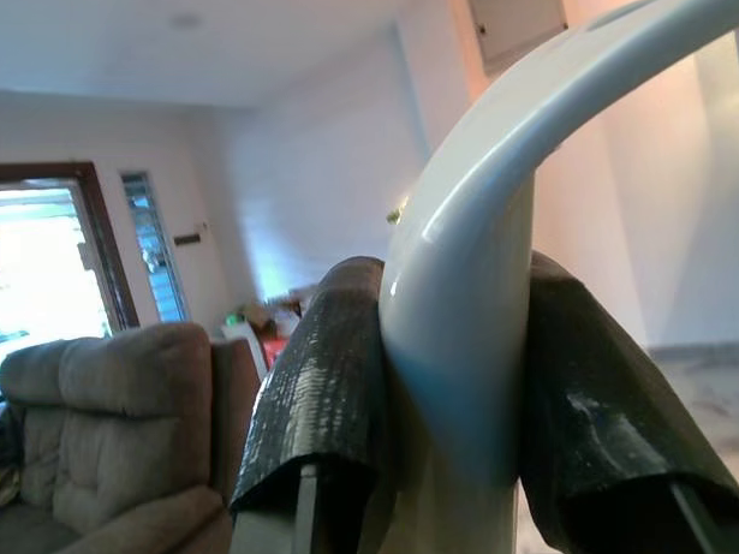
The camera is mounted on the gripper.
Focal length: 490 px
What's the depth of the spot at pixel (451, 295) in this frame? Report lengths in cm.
around 6.0 centimeters
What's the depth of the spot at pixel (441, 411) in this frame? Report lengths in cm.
around 6.5 centimeters
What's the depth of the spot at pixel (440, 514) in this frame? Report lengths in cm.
around 7.3 centimeters
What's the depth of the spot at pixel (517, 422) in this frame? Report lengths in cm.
around 6.8 centimeters
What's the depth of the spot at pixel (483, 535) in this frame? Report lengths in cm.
around 7.5 centimeters
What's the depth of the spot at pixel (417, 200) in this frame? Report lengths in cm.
around 6.6 centimeters
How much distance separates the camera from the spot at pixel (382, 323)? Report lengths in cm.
around 6.7 centimeters
